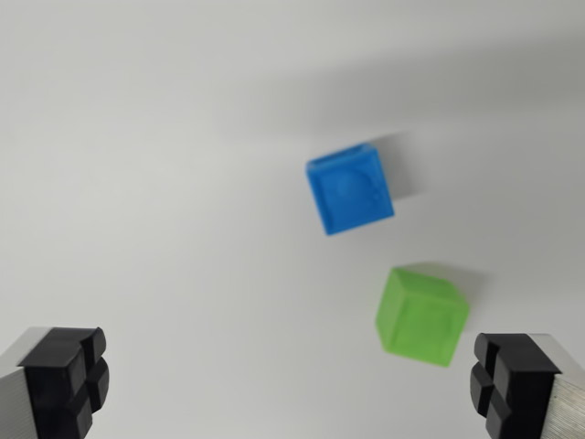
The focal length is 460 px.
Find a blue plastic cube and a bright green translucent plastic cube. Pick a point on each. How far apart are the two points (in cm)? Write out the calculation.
Blue plastic cube: pixel (349, 191), depth ~ 34.9 cm
Bright green translucent plastic cube: pixel (420, 316), depth ~ 37.0 cm
Offset across the image ~ 11.5 cm
Depth offset = 37.0 - 34.9 = 2.1 cm
Straight-line distance = sqrt(offset across the image**2 + depth offset**2) = sqrt(11.5**2 + 2.1**2) = 11.7 cm
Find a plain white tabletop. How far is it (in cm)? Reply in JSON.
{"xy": [164, 184], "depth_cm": 40.0}
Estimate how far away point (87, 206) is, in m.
0.406
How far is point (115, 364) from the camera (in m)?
0.440
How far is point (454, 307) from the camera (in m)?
0.366
